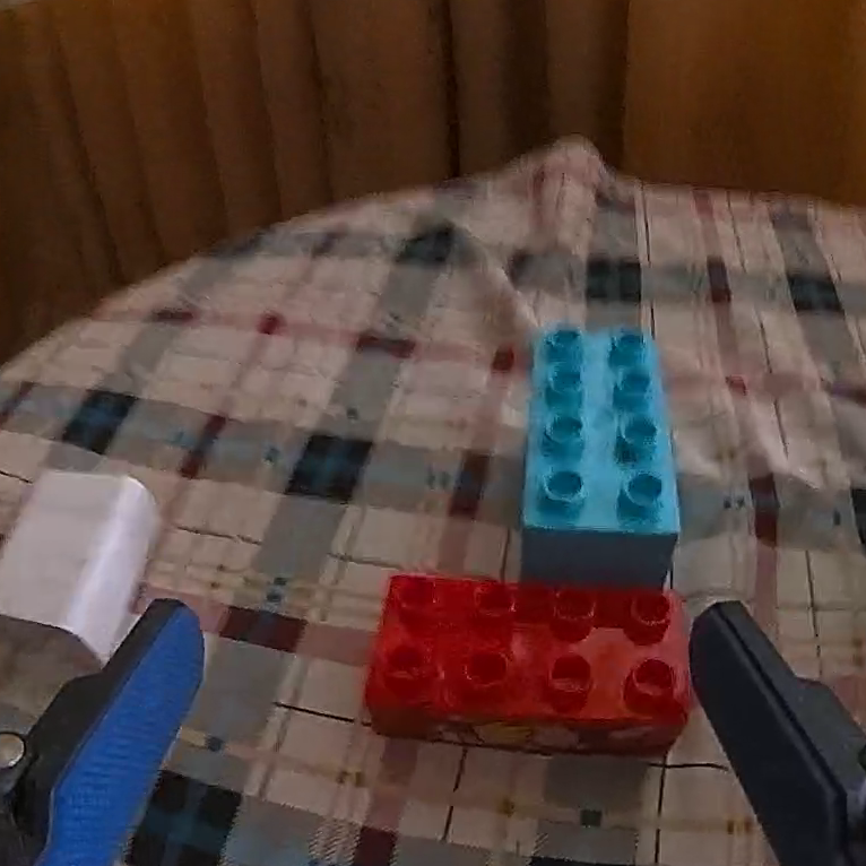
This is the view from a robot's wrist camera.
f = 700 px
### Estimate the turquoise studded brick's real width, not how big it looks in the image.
3.1 centimeters

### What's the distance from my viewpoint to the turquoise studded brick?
13.4 centimeters

